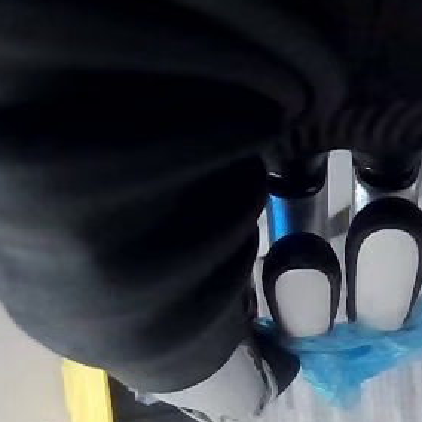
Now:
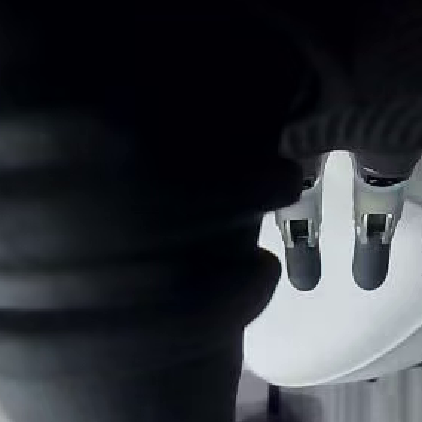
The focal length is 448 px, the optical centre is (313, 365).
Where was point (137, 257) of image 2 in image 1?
on the gripper
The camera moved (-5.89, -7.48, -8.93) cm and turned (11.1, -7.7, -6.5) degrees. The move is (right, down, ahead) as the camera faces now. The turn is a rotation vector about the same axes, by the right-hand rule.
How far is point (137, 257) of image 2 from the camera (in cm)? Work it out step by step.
In image 1: it moves with the camera, so can't triangulate
Estimated depth ≈ 4.8 cm
